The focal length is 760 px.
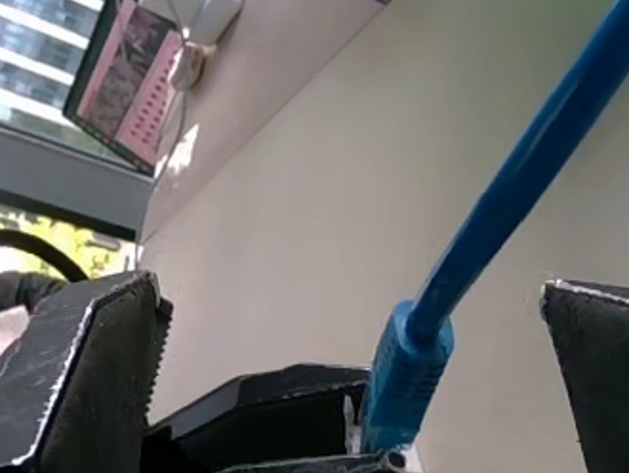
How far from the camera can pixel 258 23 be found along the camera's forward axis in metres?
0.664

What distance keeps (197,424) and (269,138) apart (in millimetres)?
392

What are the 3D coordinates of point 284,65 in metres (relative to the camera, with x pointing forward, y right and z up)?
(0.557, -0.022, 0.124)

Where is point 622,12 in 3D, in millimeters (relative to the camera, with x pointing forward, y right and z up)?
(73, 29, 21)

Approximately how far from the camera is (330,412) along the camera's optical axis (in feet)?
0.508

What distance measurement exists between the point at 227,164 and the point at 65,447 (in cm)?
56.7

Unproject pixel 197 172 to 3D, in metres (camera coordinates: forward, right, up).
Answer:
(0.714, -0.111, 0.060)

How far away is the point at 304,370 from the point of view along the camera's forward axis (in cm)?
16.0

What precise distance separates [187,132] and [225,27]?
4.48 inches

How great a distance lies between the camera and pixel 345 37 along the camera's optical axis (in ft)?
1.516

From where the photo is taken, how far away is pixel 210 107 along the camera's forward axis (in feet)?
2.413

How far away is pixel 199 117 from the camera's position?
76.3 centimetres

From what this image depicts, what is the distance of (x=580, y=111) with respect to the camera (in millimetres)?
75

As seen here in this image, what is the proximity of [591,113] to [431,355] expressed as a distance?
4.0 cm

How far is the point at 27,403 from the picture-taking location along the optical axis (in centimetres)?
6.4

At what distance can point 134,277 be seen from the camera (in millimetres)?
97
